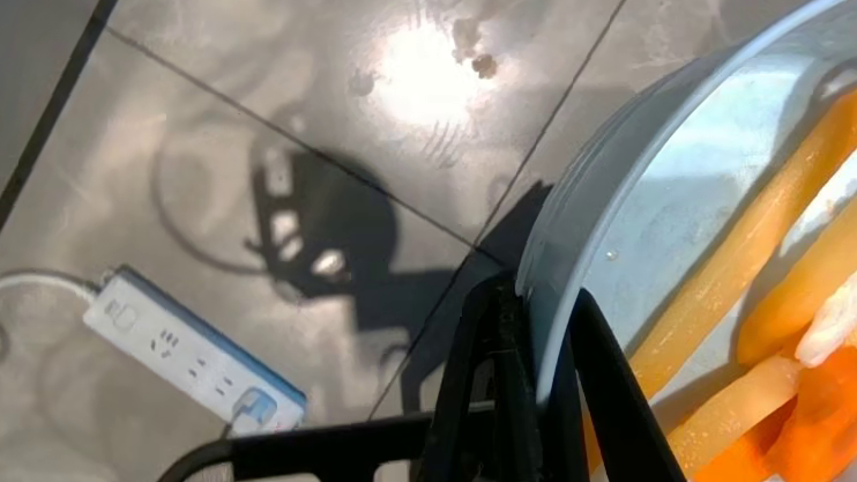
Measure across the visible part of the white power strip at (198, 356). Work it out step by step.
Real span ≈ 6.2 cm
Edges: (176, 388), (217, 332)
Span in the image = sqrt((217 - 176)^2 + (388 - 332)^2) = 69 px
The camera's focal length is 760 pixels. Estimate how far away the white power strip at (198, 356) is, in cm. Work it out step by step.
Distance = focal length * real span / span in the image = 760 * 6.2 / 69 = 68.3 cm
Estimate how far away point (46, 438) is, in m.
0.70
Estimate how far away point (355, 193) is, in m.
0.69
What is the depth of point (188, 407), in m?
0.71
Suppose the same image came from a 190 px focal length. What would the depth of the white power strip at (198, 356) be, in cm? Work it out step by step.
Distance = focal length * real span / span in the image = 190 * 6.2 / 69 = 17.1 cm
